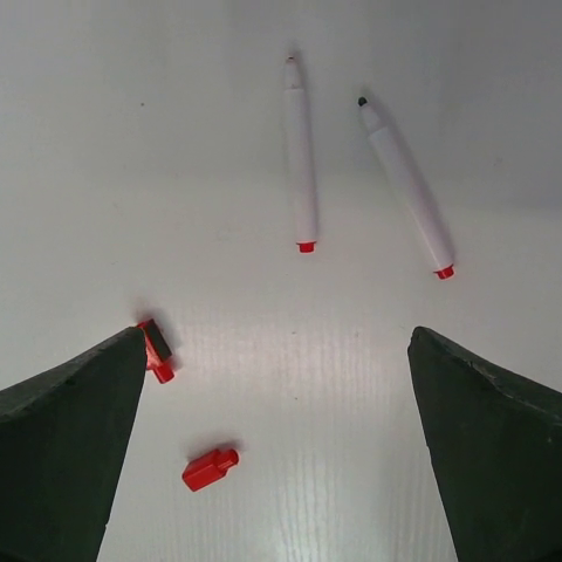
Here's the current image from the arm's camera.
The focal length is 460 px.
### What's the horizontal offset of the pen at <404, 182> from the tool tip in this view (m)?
Right 0.056 m

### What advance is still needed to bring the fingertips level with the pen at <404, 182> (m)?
0.078 m

